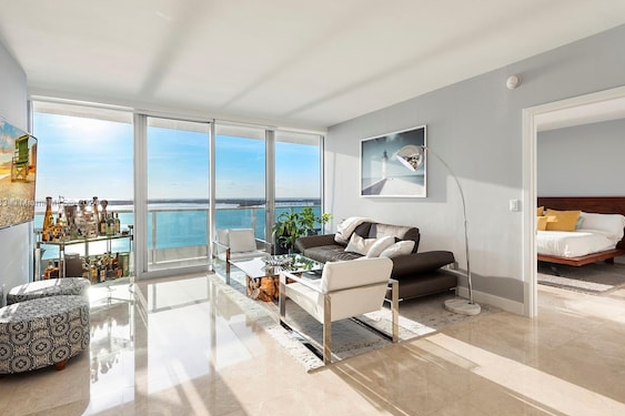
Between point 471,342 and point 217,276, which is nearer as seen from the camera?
point 471,342

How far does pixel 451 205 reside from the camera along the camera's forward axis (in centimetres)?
422

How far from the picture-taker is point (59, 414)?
6.21 feet

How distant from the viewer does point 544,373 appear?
2.29 m

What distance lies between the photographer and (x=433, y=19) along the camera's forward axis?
8.36 ft

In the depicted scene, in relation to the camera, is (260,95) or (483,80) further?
(260,95)

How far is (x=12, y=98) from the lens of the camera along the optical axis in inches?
127

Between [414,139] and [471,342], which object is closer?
[471,342]

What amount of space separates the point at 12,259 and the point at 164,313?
5.10 ft

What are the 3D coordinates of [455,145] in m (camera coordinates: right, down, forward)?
(1.81, -0.79, 4.10)

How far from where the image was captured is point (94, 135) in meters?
6.09

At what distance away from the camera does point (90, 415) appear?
1.88 metres

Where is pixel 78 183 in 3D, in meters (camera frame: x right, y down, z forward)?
(-4.23, -0.44, 5.86)

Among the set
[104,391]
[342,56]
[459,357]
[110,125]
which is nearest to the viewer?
[104,391]

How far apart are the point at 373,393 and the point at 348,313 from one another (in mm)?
669

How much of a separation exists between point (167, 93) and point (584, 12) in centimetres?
448

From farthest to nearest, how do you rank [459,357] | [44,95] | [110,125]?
[110,125], [44,95], [459,357]

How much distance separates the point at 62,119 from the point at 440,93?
5.38 meters

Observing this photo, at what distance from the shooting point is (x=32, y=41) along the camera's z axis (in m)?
2.87

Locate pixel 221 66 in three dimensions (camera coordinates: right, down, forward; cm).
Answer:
(-97, -152, 345)

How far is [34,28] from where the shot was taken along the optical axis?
264cm

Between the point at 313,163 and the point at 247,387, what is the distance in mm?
5118

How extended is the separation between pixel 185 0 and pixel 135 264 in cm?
386
